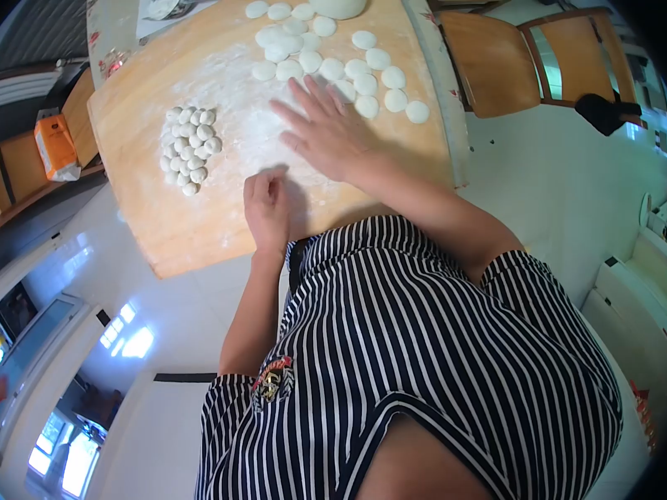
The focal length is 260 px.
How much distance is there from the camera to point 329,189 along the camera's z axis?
450 mm

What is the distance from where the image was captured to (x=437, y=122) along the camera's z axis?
0.39m

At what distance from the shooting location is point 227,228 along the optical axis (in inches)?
18.70

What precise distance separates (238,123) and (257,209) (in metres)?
0.17

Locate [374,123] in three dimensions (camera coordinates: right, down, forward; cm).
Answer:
(7.3, -21.5, 39.4)

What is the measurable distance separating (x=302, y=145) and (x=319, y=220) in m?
0.17

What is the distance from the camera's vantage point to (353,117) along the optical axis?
0.40 meters

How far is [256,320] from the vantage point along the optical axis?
356 mm

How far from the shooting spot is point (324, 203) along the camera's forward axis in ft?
1.50

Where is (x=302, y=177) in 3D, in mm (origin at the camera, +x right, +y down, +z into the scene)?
(-53, -129, 439)

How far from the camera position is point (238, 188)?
44.4 centimetres

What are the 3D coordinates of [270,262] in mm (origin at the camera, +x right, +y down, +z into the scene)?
(-97, 19, 386)

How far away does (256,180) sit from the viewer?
383 mm

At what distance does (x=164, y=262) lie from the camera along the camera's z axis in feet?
1.66

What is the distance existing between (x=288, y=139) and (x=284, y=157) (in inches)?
3.64
